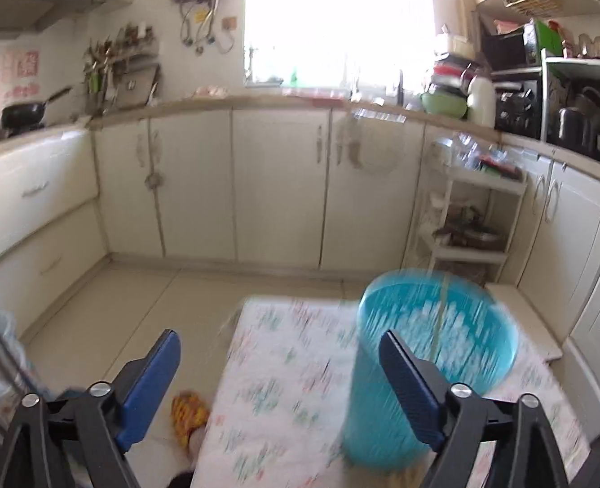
Can you tell how far the point at column 294, row 260 is from the camera? Give it in centimeters. Format: JSON -> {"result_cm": 117.9}
Checking: how far is the thin pale stick at column 438, row 324 from my camera right now? Give it in centimeters. Format: JSON -> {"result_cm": 21.2}
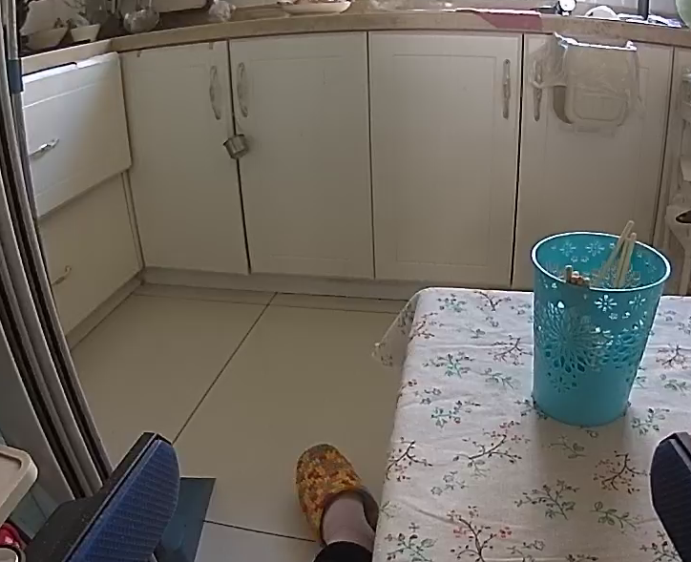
Can you tell how far the yellow patterned slipper at column 332, row 475 is from the camera? Give it in centimeters. Format: JSON -> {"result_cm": 93.2}
Checking: how far is the point at column 203, row 354 from my camera right now? Give it in centimeters. Format: JSON -> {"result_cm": 143.9}
